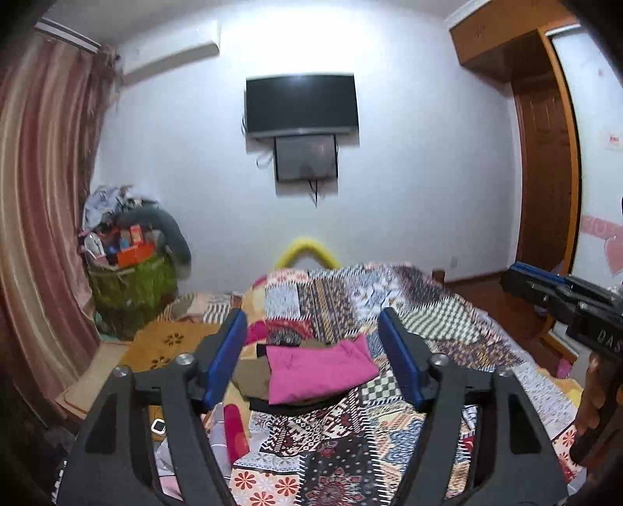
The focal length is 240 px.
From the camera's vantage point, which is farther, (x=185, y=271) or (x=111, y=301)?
(x=185, y=271)

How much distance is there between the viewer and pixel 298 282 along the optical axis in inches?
35.34

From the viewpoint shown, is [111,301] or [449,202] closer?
[111,301]

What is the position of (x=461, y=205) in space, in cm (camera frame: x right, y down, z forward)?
(122.7, -37.2, 168.0)

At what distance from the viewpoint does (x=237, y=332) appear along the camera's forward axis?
0.367 feet

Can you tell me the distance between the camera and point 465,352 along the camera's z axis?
1.638ft

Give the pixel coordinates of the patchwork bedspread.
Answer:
(448, 331)

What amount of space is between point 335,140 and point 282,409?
1446 mm

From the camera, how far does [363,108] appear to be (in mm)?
1418

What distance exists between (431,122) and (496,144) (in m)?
0.774

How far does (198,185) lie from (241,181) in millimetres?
317

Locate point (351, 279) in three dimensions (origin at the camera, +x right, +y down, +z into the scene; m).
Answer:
(0.152, 0.113, 0.933)

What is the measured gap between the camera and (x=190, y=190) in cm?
147.7

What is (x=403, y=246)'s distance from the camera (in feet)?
5.676

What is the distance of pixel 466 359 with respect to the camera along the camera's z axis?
0.479 meters

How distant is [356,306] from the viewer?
81.9cm

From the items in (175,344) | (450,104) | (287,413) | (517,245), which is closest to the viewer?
(287,413)

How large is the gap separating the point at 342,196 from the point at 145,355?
4.695 feet
